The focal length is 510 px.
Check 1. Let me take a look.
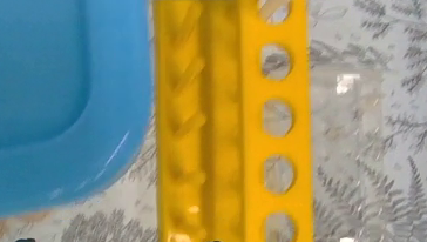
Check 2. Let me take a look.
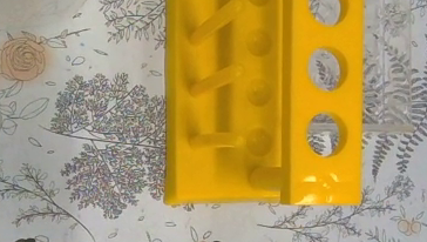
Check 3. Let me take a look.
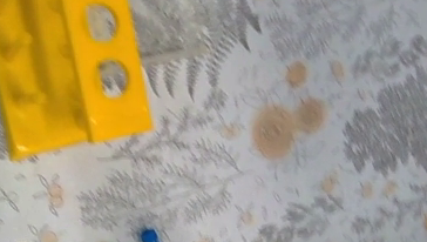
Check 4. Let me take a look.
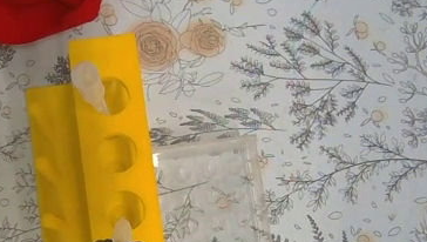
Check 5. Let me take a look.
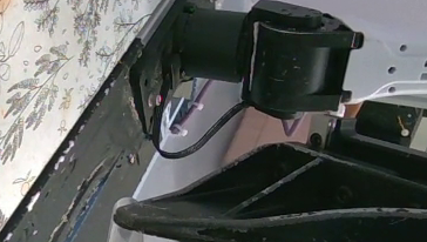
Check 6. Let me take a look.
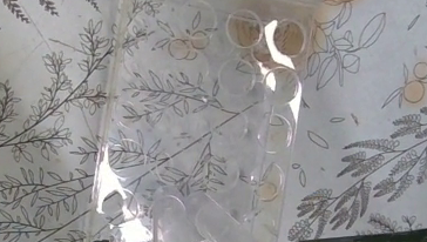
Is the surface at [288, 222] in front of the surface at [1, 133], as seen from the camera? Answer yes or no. No
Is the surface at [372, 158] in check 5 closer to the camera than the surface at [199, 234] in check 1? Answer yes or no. Yes
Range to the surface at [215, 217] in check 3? 16.8 inches
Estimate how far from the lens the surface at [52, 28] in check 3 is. 13.8 inches
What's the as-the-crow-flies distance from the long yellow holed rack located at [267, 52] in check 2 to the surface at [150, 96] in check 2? 3.1 inches
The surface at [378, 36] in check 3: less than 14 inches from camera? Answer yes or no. No
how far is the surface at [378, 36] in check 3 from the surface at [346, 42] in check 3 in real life 1.5 inches
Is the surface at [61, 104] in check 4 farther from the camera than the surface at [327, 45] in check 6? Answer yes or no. Yes
